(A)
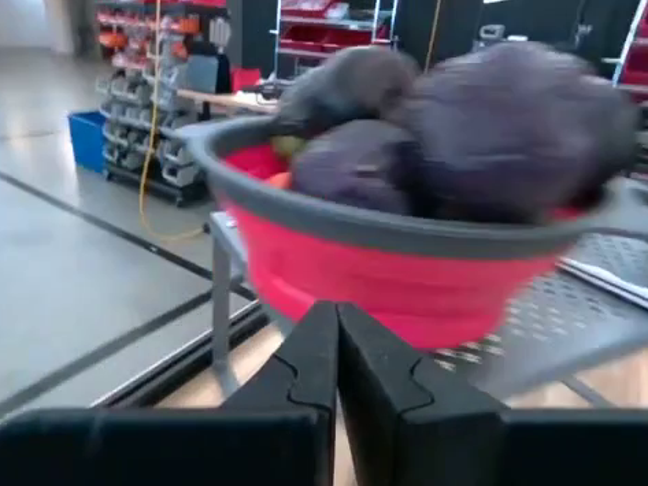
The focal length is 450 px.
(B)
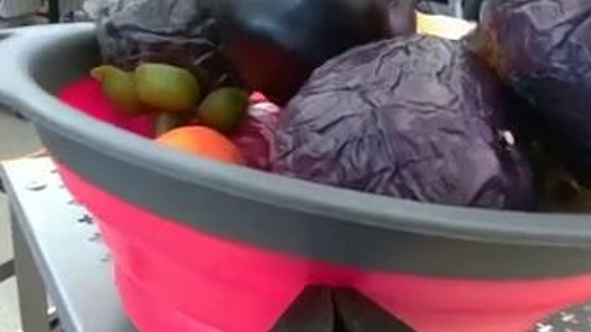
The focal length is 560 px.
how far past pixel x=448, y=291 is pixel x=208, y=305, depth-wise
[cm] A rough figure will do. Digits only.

2

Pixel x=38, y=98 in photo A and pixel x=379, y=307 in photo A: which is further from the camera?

pixel x=38, y=98 in photo A

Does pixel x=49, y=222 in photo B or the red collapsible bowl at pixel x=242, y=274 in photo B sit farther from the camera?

pixel x=49, y=222 in photo B

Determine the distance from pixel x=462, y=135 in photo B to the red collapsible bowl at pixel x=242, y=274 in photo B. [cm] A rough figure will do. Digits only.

6

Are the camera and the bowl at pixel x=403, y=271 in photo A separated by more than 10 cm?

Yes

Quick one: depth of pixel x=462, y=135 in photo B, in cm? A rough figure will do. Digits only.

13

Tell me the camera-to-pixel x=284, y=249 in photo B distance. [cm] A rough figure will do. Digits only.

11

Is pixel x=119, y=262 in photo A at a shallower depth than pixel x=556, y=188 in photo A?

No

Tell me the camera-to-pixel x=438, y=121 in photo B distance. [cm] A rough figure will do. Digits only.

13

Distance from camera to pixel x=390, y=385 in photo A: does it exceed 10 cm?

No

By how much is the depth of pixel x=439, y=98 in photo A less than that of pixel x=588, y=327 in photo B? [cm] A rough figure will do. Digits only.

5

